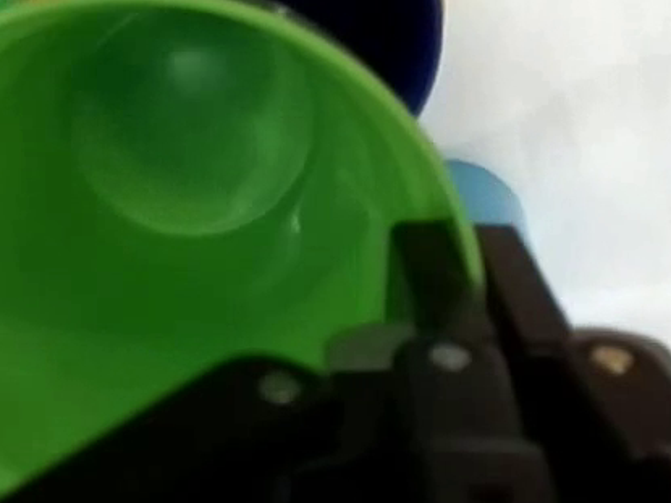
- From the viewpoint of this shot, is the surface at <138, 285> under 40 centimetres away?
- yes
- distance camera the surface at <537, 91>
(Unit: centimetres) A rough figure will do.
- The surface at <537, 91> sits about 46 centimetres away.
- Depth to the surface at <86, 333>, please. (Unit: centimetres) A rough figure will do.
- The camera is 24 centimetres from the surface at <86, 333>.
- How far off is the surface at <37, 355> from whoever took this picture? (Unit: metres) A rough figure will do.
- 0.23 metres from the camera.
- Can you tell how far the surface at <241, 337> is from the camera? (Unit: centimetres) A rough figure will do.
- Roughly 24 centimetres from the viewpoint.
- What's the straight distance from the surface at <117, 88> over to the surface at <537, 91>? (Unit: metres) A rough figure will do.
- It comes to 0.24 metres.
